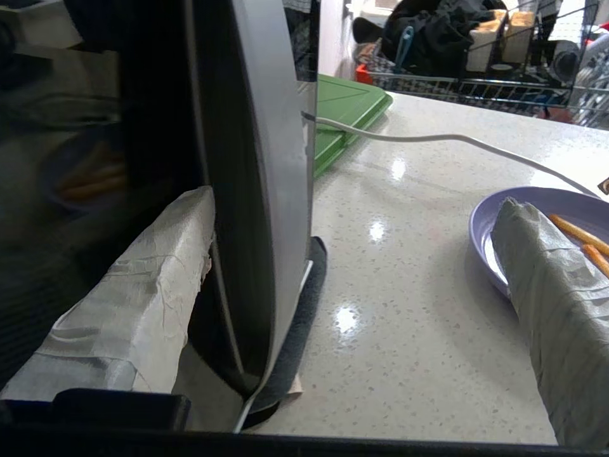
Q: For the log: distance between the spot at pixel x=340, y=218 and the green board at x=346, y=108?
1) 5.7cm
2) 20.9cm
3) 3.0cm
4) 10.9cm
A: 2
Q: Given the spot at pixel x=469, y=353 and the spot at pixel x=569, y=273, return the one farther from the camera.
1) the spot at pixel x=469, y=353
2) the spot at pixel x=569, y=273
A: 1
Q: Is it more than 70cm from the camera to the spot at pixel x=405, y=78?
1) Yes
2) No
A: 1
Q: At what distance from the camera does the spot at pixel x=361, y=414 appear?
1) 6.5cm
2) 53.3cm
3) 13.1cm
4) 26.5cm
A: 4
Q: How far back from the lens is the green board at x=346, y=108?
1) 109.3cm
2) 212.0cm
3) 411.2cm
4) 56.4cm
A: 4
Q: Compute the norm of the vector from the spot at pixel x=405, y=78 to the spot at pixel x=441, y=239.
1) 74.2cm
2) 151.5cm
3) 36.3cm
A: 1
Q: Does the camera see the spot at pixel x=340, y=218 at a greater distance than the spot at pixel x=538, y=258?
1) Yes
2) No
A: 1
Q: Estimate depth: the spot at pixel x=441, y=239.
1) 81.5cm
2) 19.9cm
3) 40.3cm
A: 3
